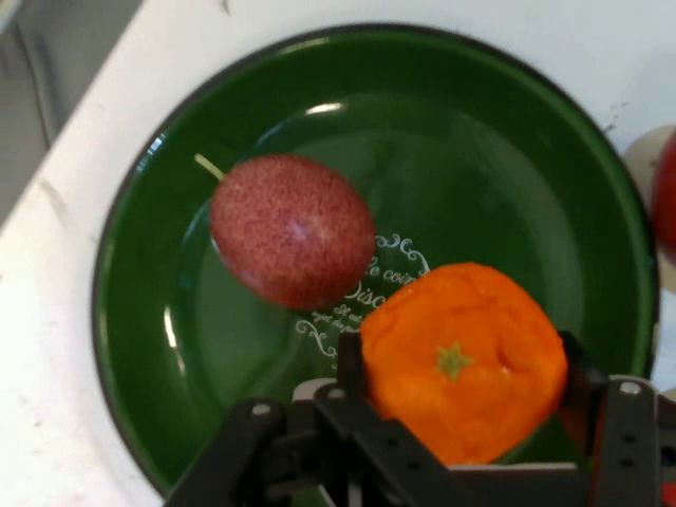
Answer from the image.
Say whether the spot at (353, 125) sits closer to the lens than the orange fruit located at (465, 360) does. No
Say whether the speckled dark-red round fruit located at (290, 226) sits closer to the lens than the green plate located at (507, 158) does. Yes
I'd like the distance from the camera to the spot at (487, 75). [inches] 10.2in
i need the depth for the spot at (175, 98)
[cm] 31.3cm
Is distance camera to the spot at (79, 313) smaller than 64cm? Yes
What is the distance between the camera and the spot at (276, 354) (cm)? 27.6cm
